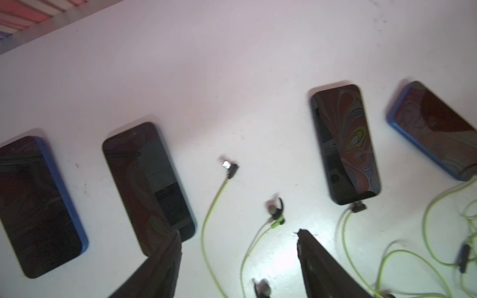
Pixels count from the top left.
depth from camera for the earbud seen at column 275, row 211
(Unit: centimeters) 21.5 cm.
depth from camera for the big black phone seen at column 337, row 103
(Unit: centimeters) 23.0 cm.
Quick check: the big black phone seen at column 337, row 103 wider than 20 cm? No.
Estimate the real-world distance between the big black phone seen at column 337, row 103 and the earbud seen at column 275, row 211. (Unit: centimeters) 16.0 cm.
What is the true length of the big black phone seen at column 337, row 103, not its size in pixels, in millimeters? 148 mm.
